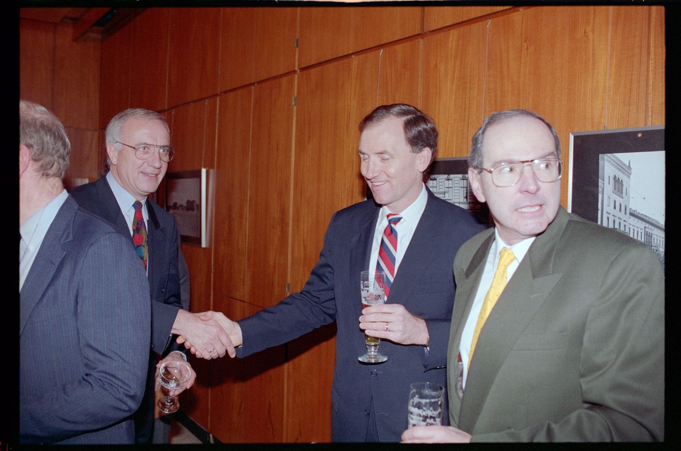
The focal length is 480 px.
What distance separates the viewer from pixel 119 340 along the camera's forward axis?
1553mm

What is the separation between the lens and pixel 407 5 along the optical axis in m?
1.98

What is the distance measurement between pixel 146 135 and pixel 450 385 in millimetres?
2019

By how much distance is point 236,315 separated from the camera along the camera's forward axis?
438cm

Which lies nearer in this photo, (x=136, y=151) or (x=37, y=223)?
(x=37, y=223)

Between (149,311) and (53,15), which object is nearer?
(149,311)

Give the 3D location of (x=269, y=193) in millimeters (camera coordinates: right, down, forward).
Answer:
(-583, -266, 3973)

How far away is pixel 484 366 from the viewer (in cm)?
152

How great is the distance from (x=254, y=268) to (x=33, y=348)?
260 cm

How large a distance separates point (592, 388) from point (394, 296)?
910 millimetres

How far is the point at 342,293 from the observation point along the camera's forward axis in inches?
90.4

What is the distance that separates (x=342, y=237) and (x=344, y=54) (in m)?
1.48

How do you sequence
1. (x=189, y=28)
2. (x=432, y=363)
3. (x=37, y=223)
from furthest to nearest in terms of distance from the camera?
(x=189, y=28) > (x=432, y=363) > (x=37, y=223)

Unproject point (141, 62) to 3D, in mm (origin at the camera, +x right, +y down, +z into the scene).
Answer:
(-2191, -1800, 5340)

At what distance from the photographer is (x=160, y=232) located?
281 cm

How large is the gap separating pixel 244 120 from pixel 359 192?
1493 millimetres

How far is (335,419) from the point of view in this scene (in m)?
2.28

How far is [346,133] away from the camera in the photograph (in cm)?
329

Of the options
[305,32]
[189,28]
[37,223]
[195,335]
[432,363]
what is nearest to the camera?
[37,223]

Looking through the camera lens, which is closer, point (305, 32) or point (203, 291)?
point (305, 32)

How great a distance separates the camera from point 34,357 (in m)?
1.57

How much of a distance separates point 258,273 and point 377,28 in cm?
217

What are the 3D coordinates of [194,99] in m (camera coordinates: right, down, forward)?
(-1.40, -1.21, 4.66)
